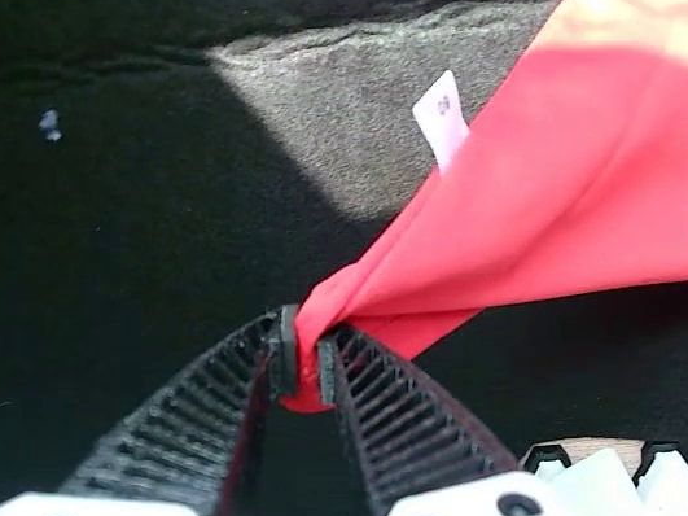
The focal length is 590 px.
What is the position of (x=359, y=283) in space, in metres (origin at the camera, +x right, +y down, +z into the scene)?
(0.004, 0.006, 0.147)

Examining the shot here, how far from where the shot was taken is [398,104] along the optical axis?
0.250 meters

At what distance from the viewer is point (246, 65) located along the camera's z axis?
25.8 centimetres

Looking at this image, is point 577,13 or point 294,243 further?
point 294,243

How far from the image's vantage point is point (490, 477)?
84 millimetres

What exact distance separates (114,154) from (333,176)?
0.343 ft

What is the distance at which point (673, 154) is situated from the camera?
189mm

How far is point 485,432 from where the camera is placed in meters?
0.094

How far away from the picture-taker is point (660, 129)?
183 millimetres

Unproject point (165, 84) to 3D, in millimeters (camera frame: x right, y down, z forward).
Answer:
(-80, -78, 265)

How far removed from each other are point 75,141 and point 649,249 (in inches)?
9.78

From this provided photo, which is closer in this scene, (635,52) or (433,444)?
(433,444)

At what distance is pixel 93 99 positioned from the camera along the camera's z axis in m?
0.273

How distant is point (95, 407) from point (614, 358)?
0.845 feet

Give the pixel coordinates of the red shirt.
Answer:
[603,201]

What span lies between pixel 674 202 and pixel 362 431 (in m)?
0.148

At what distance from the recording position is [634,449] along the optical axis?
27.1 cm

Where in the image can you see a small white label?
(441,117)

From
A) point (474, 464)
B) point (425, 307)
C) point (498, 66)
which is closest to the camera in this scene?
point (474, 464)
